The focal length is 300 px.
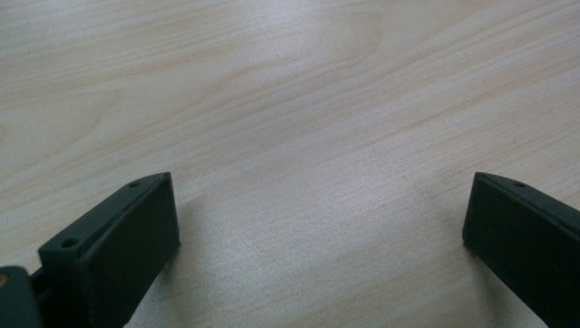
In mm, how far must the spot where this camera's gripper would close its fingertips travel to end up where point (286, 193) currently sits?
12

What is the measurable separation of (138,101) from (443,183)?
12.8cm

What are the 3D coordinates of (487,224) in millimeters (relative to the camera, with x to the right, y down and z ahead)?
(50, 15, 75)

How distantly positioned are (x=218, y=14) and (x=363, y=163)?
107 millimetres

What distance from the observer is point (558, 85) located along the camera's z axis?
0.13 metres

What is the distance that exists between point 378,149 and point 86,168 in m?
0.11

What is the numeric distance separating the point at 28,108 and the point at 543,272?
18.2 centimetres

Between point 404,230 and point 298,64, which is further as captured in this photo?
point 298,64

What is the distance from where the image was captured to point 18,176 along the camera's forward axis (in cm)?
11.2

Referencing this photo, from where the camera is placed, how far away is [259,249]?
0.10m

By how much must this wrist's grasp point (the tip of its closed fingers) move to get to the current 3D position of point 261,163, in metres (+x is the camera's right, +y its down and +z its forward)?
(-0.020, -0.008, 0.001)

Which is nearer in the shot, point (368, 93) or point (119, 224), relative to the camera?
point (119, 224)

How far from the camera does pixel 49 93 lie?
129 mm

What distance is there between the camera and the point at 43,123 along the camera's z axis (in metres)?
0.12

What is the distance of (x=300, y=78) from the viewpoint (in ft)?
0.44

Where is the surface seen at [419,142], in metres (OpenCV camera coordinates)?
(0.051, -0.009, 0.118)

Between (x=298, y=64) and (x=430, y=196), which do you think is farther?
(x=298, y=64)

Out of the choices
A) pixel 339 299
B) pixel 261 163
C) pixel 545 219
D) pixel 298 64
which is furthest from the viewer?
pixel 298 64

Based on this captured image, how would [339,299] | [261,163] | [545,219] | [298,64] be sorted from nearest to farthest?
[545,219], [339,299], [261,163], [298,64]

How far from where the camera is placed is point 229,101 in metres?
0.13

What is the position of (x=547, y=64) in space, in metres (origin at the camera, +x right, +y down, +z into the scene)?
(0.119, -0.046, 0.136)

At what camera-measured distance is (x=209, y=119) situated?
123 mm

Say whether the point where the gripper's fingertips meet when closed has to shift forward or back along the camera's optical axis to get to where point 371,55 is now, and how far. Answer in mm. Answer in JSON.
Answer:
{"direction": "forward", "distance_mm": 25}

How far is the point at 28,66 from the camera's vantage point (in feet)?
0.45

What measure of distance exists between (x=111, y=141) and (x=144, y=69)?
39 millimetres

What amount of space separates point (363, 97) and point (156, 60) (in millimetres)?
96

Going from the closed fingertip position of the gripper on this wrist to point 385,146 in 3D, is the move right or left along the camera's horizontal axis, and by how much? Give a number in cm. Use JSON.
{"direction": "right", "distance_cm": 2.8}
